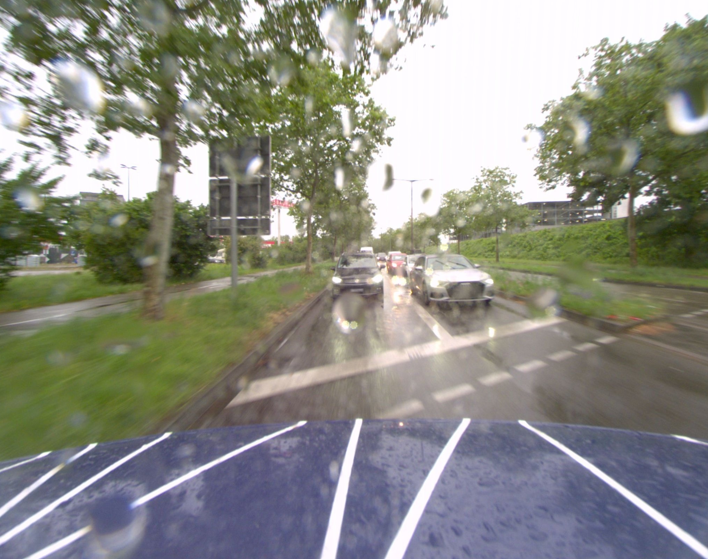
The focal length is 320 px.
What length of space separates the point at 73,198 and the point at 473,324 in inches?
520

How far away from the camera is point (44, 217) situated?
9534mm

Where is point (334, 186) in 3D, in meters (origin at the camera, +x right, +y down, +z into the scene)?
(-1.41, -7.05, 23.79)

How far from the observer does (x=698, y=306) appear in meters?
9.21

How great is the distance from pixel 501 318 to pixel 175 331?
6.99 m

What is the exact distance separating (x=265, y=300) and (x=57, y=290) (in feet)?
31.3

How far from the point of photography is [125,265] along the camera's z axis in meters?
14.8

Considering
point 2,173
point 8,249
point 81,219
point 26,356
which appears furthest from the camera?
point 81,219

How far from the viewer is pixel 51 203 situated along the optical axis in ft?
34.2

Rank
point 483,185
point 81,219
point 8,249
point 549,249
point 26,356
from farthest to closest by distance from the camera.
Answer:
point 549,249, point 483,185, point 81,219, point 8,249, point 26,356

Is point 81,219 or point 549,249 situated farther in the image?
point 549,249

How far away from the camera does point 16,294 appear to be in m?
12.0

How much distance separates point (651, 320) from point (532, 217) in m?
30.6

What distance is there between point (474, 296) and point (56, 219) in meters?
12.4

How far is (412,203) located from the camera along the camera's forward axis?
37.0m

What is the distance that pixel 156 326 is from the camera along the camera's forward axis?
18.3ft

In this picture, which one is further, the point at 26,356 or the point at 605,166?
the point at 605,166

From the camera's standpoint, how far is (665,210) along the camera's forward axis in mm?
21468

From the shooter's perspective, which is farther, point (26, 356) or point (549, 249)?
point (549, 249)

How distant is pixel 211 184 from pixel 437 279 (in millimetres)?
7170

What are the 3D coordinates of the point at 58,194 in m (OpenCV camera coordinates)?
(-9.53, -2.75, 10.31)

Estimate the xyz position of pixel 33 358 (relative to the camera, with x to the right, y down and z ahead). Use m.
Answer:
(-3.93, 0.96, 4.06)

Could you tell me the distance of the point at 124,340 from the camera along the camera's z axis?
4986 millimetres
